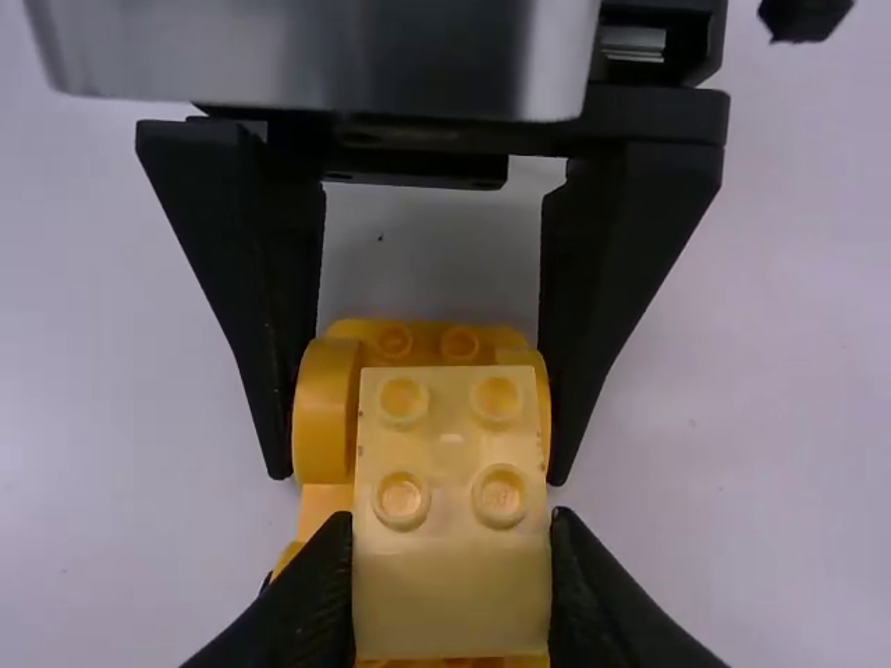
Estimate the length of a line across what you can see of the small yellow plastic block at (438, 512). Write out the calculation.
Real size ≈ 3.2 cm
Endpoints: (353, 514), (546, 510)
Apparent size = √((546 - 353)² + (514 - 510)²) = 193 px
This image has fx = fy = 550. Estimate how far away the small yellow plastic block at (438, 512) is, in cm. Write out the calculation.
Distance from the camera = focal length · real size / apparent size = 550 · 3.2 / 193 = 9.1 cm
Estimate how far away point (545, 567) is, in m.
0.09
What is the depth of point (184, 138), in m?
0.09
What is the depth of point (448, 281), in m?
0.17
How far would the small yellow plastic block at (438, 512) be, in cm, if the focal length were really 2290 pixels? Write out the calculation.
Distance from the camera = focal length · real size / apparent size = 2290 · 3.2 / 193 = 38.0 cm
